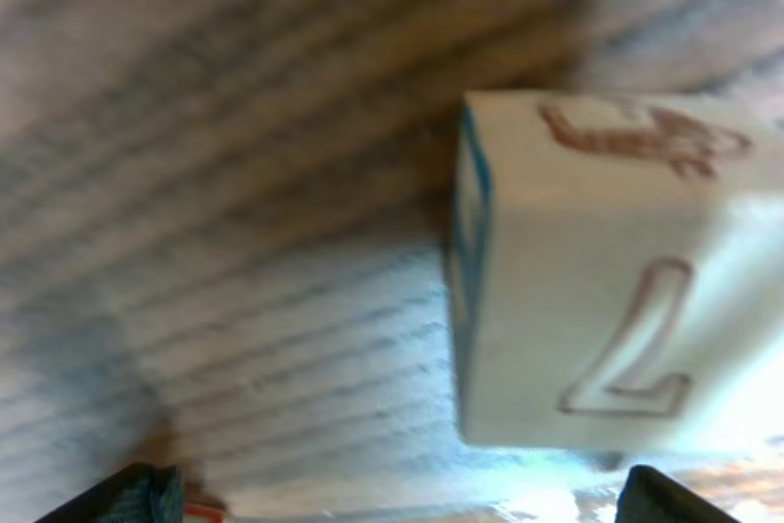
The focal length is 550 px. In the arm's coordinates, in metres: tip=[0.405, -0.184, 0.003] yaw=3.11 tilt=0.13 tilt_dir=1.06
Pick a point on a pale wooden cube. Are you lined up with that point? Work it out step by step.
Pale wooden cube: pixel (669, 240)
Going straight down, the gripper lands at: (376, 457)
Offset right in the picture ≈ 0.024 m
Offset up in the picture ≈ 0.062 m
Picture right, in the arm's axes = (cos(yaw), sin(yaw)) = (cos(3.11), sin(3.11)) = (-1.000, 0.032)
Picture up, in the arm's axes = (-sin(yaw), cos(yaw)) = (-0.032, -1.000)
Move = offset right × picture right + offset up × picture up = 0.024 × (-1.000, 0.032) + 0.062 × (-0.032, -1.000) = (-0.026, -0.061) m
New position = tip + move = (0.405, -0.184) + (-0.026, -0.061) = (0.379, -0.245) m
Distance to move = √((-0.026)² + (-0.061)²) = 0.066 m
Lined up (within 0.02 m)? 0.066 ≥ 0.02, so no
